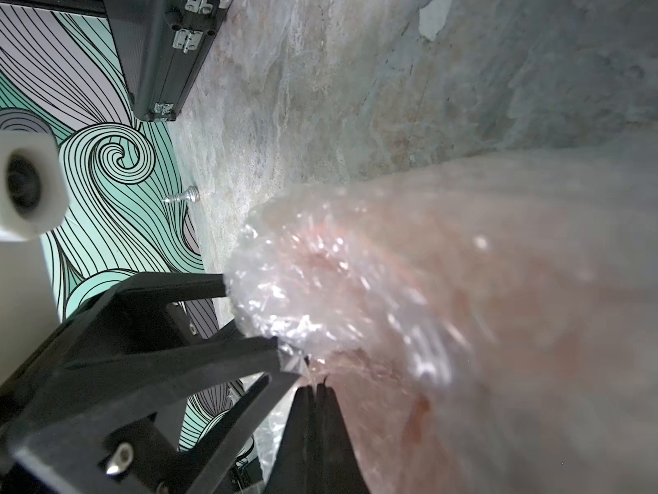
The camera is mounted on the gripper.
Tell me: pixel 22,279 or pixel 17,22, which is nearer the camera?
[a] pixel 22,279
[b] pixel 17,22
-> a
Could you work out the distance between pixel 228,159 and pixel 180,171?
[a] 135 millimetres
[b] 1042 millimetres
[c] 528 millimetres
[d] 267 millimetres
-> d
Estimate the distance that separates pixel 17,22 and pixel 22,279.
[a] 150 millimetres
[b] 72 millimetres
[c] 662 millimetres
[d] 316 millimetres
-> c
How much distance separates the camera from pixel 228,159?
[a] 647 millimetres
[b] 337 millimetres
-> b
